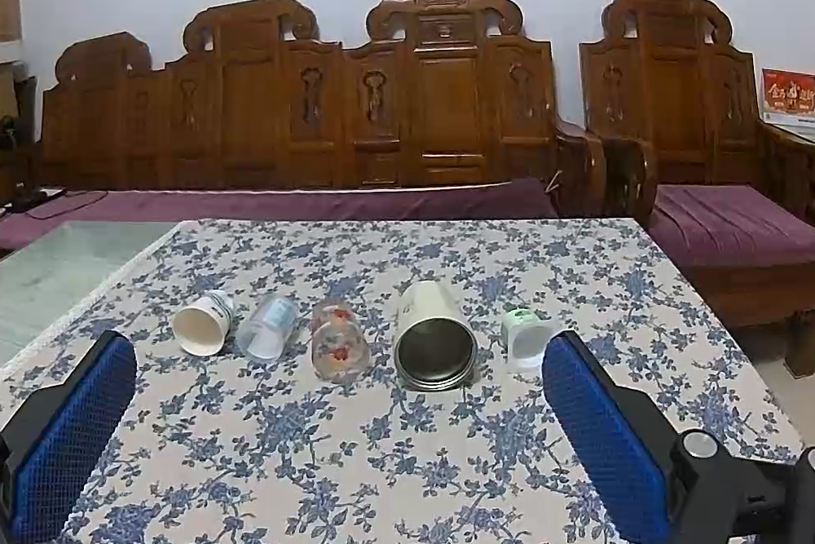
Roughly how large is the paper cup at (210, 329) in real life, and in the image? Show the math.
Physical size ~ 7.2 cm
Edge pixels: (192, 300), (222, 348)
Apparent size = sqrt((222 - 192)**2 + (348 - 300)**2) = 57 px
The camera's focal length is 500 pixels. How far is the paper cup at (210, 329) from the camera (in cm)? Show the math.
Depth = focal length * physical size / apparent size = 500 * 7.2 / 57 = 63.2 cm
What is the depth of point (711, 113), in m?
1.35
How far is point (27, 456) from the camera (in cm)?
6.6
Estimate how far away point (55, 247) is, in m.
1.03
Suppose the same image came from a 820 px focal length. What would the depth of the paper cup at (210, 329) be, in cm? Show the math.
Depth = focal length * physical size / apparent size = 820 * 7.2 / 57 = 103.6 cm
